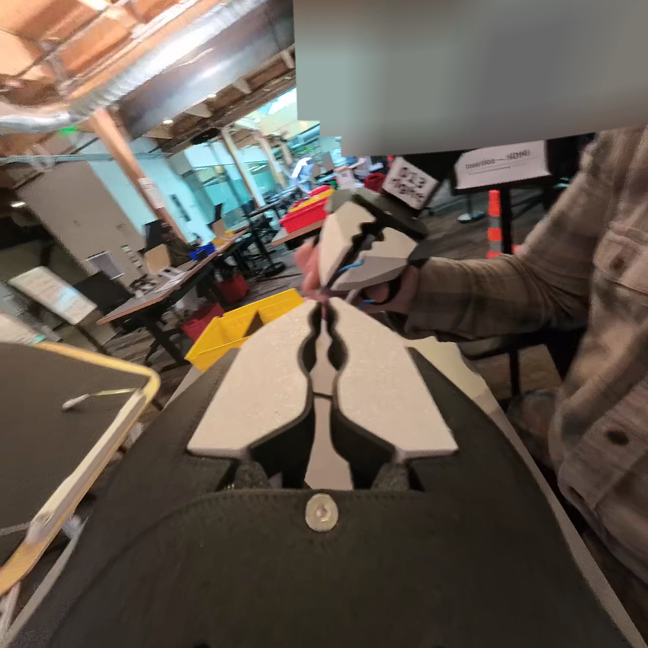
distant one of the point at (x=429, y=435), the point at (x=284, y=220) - the point at (x=284, y=220)
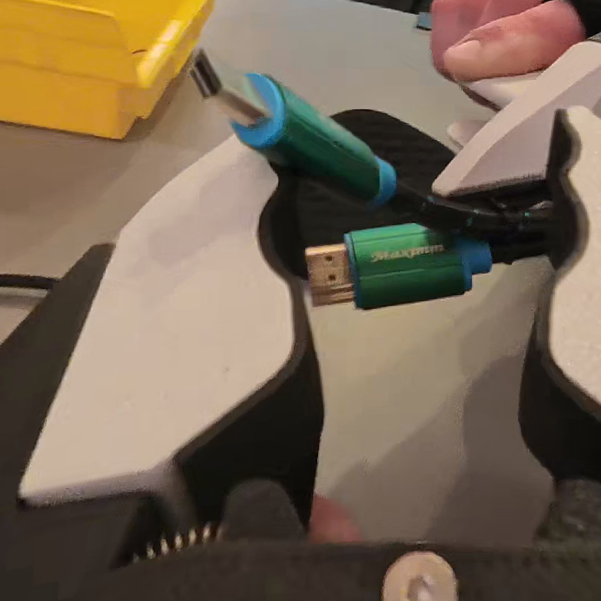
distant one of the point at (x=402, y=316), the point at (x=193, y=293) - the point at (x=402, y=316)
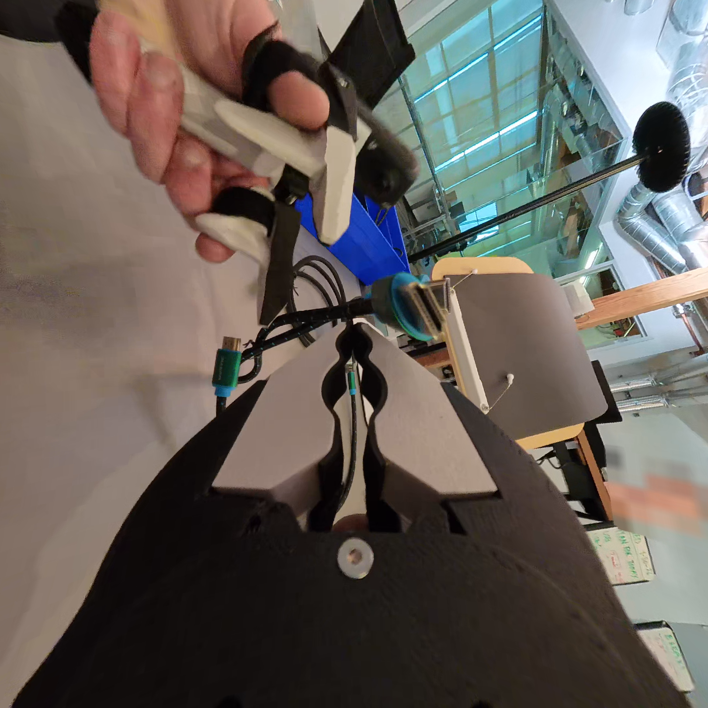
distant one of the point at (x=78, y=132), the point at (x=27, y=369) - the point at (x=78, y=132)
